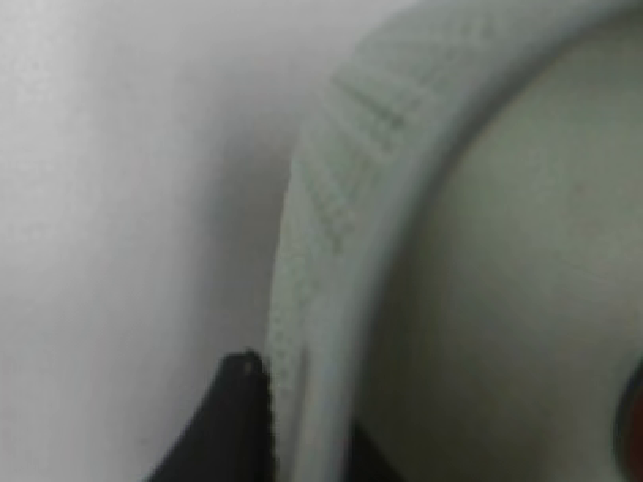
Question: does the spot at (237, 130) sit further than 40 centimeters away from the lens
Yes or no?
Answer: no

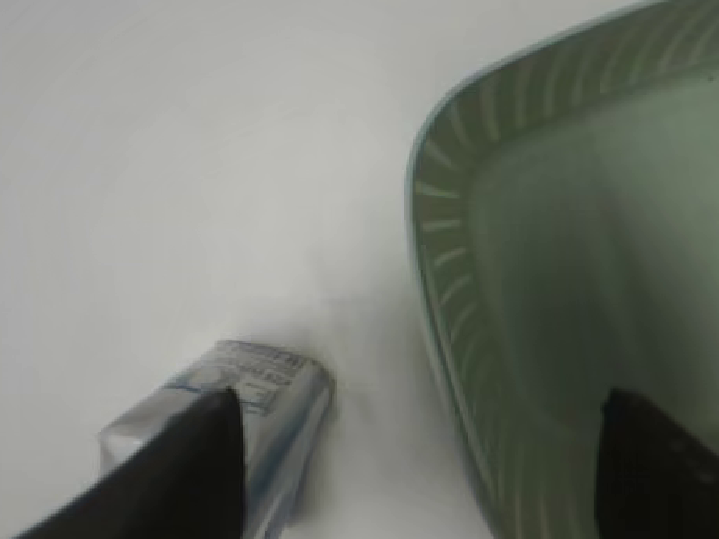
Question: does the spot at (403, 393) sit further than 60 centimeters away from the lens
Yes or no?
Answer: no

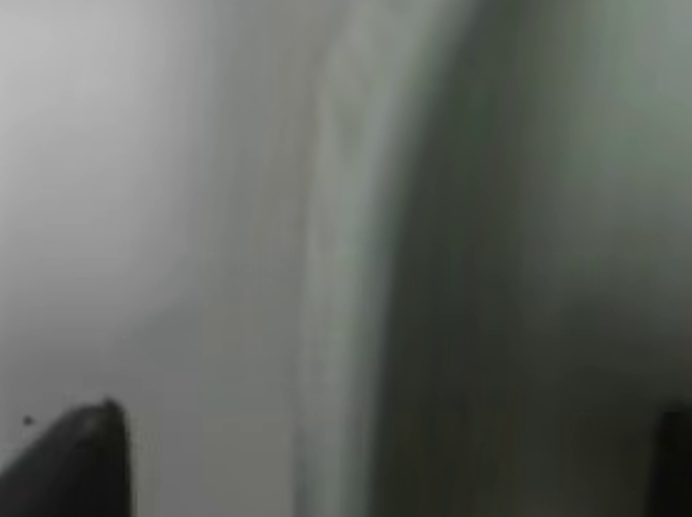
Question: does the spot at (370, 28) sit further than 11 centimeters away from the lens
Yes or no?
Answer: yes

